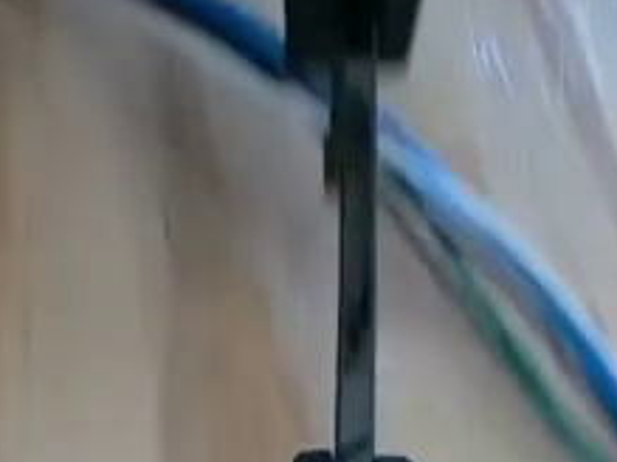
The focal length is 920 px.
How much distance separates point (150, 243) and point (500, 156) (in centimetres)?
9.5

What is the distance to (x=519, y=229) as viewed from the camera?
22.3 centimetres

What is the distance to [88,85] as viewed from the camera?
200 millimetres

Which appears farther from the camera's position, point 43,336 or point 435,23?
point 435,23

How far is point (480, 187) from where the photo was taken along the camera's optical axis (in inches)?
8.86

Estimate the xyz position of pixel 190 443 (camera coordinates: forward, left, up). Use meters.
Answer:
(0.165, 0.022, -0.039)

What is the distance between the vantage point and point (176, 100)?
0.207 metres

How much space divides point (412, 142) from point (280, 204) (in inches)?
1.63

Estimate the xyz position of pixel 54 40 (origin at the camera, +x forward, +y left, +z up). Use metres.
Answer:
(0.204, 0.056, 0.041)

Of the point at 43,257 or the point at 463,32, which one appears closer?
the point at 43,257

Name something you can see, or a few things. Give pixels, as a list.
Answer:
- cables [553, 342]

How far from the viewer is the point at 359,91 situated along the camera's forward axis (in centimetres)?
13.3

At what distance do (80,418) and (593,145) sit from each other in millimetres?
154

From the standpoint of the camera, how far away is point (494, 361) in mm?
199

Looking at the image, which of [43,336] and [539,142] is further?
[539,142]

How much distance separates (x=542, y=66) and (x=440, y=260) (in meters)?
0.077

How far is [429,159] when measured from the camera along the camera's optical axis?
223 mm

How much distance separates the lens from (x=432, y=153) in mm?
225
